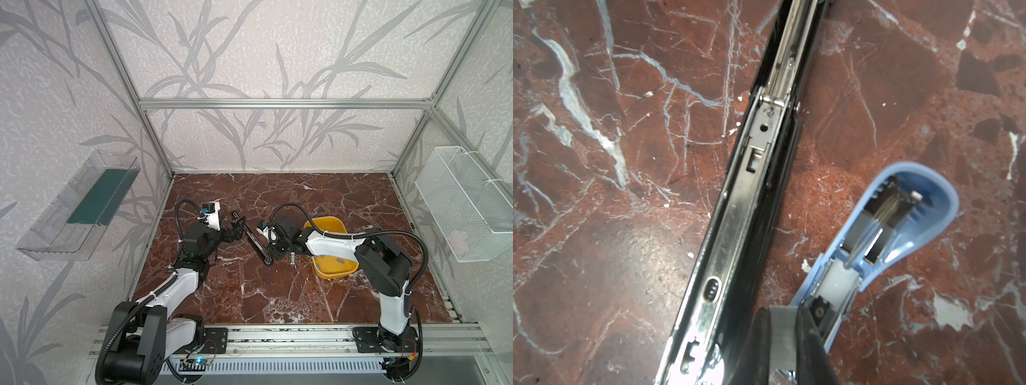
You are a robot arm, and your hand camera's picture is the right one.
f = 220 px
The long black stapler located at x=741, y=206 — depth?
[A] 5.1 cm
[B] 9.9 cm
B
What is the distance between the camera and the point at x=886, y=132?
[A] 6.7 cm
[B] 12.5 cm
B
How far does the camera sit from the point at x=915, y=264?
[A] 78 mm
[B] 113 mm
B
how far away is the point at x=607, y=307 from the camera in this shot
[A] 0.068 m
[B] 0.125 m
B
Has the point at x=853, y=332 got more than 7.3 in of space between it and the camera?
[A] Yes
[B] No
B
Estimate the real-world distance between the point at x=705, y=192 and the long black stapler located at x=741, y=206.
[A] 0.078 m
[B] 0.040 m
B
